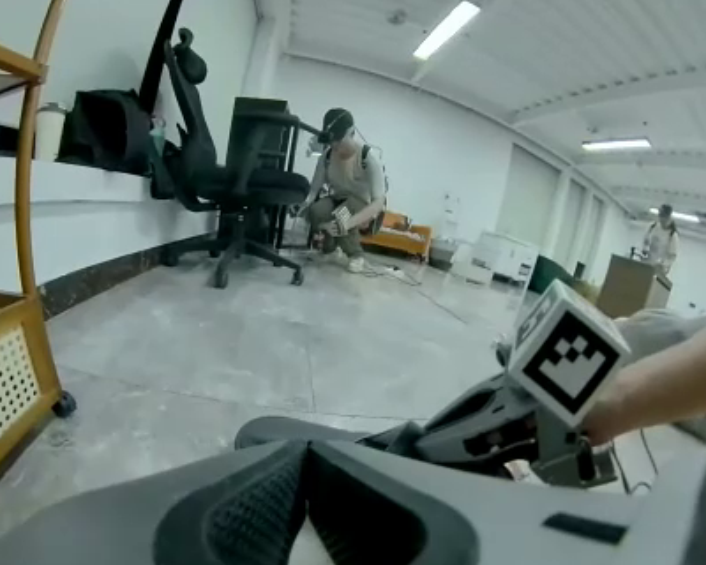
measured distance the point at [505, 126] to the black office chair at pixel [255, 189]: 198.9 inches
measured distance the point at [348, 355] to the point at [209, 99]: 84.6 inches
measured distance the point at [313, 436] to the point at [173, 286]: 33.4 inches
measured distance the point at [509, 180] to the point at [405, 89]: 92.6 inches
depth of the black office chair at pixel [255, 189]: 38.3 inches
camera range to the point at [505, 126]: 165.1 inches
